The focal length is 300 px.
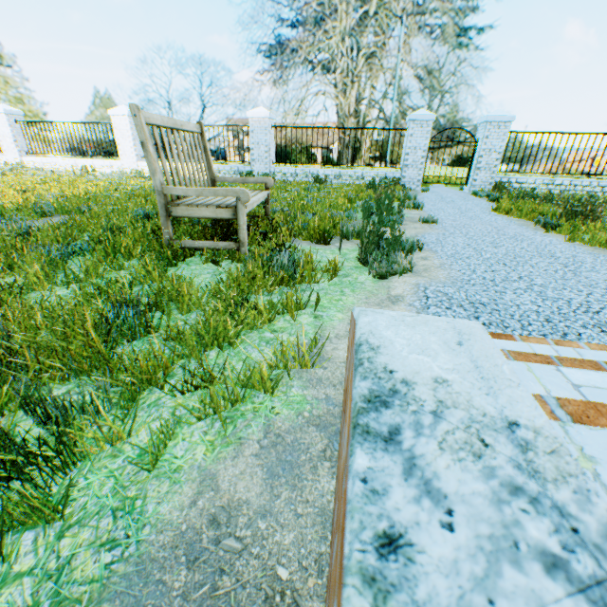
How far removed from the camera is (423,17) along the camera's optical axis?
48375mm

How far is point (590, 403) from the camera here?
25.9 inches

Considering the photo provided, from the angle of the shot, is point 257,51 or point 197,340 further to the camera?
point 257,51

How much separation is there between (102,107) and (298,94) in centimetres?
3256

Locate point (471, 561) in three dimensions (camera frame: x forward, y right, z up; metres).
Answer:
(0.26, 0.15, -0.22)

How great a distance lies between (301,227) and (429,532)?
424 cm

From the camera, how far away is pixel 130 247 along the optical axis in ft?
10.5

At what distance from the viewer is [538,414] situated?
42cm

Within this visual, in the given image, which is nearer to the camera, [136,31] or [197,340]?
[197,340]

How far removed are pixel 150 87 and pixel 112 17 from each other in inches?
346

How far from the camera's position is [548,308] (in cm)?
239

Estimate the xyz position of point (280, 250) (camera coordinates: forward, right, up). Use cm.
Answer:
(329, -25, 57)

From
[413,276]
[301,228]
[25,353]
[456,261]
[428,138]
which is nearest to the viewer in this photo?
[25,353]

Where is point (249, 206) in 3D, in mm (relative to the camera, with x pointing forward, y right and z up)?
(3213, -567, 1029)

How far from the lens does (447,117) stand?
5484 cm

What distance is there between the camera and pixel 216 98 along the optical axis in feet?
176

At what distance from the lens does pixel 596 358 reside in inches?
58.9

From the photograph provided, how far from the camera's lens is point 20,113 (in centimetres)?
1296

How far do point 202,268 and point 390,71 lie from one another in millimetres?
66290

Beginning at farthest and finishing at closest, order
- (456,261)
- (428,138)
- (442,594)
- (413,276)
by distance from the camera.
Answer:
(428,138)
(456,261)
(413,276)
(442,594)

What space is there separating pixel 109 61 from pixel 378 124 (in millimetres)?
45431

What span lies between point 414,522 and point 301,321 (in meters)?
1.88
